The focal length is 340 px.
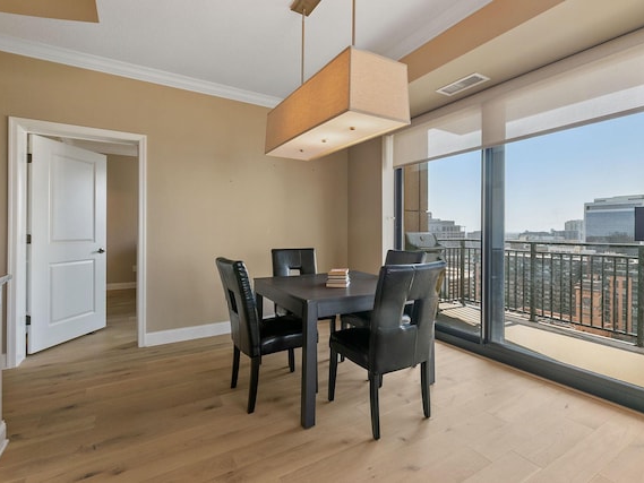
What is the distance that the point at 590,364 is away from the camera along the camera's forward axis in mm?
2417

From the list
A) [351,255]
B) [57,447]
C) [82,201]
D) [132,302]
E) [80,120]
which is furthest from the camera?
[132,302]

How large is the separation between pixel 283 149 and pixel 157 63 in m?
1.71

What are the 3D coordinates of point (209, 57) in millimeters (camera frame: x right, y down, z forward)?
(-991, -1643, 3040)

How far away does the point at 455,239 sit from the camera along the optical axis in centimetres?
356

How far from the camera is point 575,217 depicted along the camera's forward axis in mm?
2477

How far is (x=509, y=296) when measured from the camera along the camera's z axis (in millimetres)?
3200

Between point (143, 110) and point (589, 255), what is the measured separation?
421 cm

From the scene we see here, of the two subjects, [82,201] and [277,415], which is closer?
[277,415]

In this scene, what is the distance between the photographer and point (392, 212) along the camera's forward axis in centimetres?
404

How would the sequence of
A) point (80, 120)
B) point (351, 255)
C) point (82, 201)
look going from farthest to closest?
point (351, 255) > point (82, 201) > point (80, 120)

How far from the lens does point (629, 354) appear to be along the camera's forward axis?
249cm

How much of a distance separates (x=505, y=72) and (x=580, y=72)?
1.67 feet

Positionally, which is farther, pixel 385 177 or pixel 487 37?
pixel 385 177

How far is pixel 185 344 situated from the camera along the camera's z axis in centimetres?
343

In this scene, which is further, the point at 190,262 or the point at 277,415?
the point at 190,262

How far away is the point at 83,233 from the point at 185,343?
1628 millimetres

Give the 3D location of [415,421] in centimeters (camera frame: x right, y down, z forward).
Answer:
(56, 107, 197)

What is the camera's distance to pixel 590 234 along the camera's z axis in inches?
95.4

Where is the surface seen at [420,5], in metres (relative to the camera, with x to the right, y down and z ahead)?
(0.68, -1.62, 2.27)

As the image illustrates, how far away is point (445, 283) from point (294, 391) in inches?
89.0

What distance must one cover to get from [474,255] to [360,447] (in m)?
2.33

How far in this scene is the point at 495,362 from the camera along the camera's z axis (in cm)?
283
